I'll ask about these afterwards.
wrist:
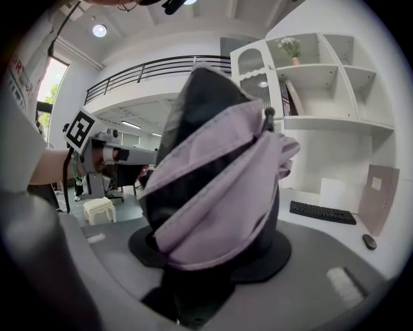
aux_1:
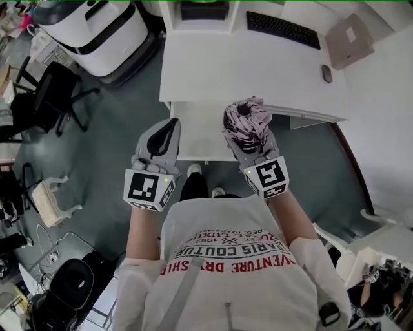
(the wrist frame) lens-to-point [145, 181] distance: 122 cm.
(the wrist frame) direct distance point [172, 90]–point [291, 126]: 232 cm.
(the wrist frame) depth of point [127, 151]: 13 cm.
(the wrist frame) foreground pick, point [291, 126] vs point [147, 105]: Point [291, 126].
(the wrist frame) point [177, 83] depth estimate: 176 cm.
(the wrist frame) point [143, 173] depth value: 19 cm.
